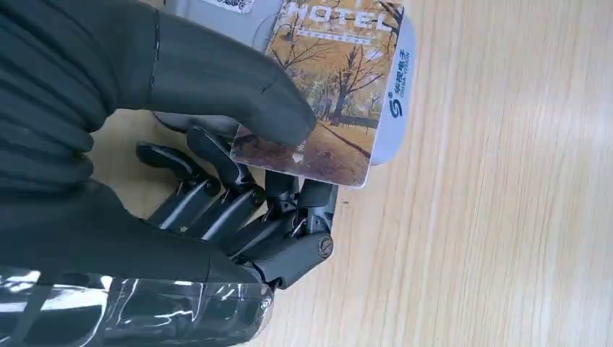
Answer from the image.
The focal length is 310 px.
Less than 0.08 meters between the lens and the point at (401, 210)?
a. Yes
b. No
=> b
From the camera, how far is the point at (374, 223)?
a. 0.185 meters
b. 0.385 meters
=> a
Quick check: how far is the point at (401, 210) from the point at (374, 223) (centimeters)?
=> 2.0 centimeters
